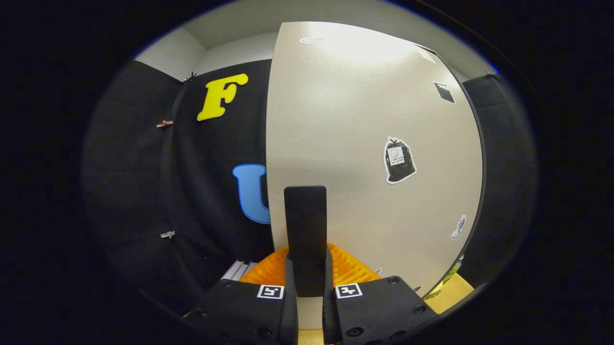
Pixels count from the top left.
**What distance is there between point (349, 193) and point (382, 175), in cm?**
4.6 cm.

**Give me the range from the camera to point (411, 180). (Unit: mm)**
170 mm.

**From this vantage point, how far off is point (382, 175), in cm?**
16.9 cm.

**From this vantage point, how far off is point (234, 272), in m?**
0.335 m.

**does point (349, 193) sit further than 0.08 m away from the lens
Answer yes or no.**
Yes.

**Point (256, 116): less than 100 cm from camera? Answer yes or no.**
Yes.

